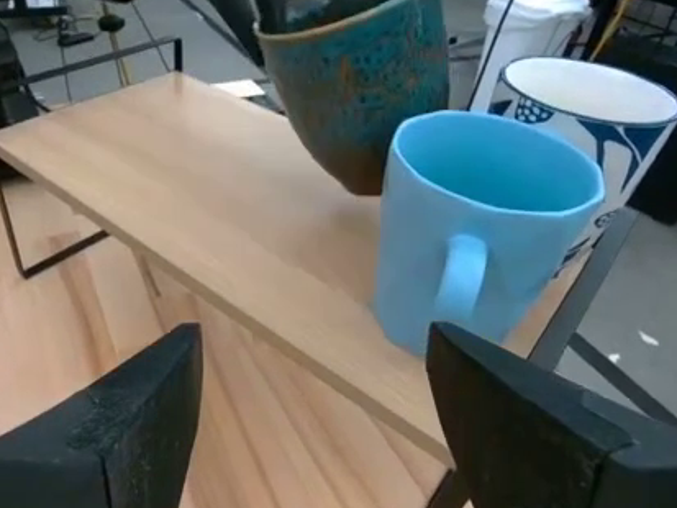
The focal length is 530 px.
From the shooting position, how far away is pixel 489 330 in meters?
0.249

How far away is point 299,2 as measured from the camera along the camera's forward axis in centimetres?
31.3

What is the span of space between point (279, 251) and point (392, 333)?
8.8 cm

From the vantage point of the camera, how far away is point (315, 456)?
37.8cm

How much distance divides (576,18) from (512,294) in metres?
2.693

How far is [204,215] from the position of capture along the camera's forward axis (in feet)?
1.101

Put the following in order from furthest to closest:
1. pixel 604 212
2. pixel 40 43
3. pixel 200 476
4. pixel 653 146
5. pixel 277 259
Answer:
pixel 40 43 > pixel 200 476 > pixel 277 259 > pixel 604 212 > pixel 653 146

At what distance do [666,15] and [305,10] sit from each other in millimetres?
4258

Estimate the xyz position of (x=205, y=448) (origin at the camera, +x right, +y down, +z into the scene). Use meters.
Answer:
(-0.095, 0.138, 0.368)

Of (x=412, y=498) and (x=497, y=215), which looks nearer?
(x=497, y=215)

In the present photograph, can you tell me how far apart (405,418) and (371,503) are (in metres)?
0.149

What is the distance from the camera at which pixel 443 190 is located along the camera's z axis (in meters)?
0.206

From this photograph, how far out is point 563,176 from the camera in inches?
9.99

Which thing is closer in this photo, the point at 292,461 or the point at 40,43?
the point at 292,461

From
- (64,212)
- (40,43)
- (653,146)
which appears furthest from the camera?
(40,43)

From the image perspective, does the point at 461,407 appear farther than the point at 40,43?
No

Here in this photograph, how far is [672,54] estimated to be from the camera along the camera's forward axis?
2.111 meters

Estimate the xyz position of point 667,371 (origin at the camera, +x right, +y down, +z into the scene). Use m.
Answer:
(0.917, 0.329, 1.614)

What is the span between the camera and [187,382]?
0.288ft

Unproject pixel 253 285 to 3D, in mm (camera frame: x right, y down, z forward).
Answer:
(-48, 18, 294)

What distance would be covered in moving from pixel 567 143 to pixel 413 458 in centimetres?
24.5

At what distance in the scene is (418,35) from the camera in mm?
267

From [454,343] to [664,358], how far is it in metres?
1.824
